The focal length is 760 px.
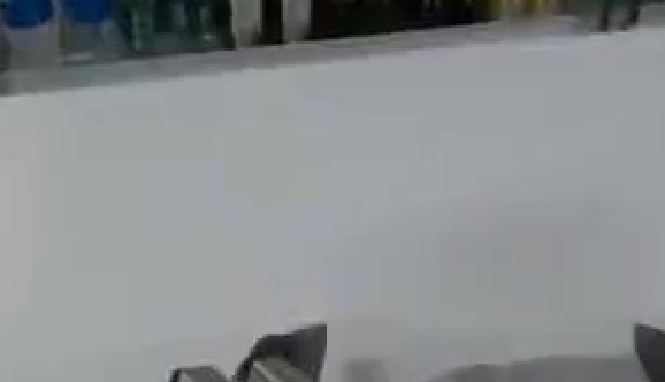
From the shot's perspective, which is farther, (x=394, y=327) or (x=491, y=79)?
(x=491, y=79)

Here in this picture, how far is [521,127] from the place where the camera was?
34.5 cm

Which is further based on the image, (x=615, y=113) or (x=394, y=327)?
(x=615, y=113)

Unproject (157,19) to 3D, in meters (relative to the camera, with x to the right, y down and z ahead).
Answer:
(-0.246, -0.248, 1.124)

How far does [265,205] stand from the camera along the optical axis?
0.305 metres

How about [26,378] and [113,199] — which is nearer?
[26,378]

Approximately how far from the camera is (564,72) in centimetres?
38.4

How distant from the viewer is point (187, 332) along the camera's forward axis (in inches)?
10.14

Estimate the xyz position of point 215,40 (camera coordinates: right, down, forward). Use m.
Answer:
(-0.171, -0.228, 1.167)

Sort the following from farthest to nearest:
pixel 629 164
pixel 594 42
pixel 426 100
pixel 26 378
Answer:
pixel 594 42, pixel 426 100, pixel 629 164, pixel 26 378

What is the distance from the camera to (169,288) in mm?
273

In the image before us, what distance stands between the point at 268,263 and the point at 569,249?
0.113 metres

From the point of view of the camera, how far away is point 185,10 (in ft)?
3.681

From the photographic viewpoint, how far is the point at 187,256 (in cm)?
28.4

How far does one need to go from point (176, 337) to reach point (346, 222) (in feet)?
0.252

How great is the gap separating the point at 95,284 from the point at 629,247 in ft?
0.642

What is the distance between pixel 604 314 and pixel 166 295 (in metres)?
0.151

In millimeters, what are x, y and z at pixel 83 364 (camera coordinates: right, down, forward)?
(-75, 53, 249)

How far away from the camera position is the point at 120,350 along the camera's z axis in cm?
25.3

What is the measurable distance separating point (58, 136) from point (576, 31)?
1048 mm

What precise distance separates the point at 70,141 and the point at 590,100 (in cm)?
24.0

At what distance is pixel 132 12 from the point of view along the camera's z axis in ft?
3.607

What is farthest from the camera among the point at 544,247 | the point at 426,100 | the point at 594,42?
the point at 594,42
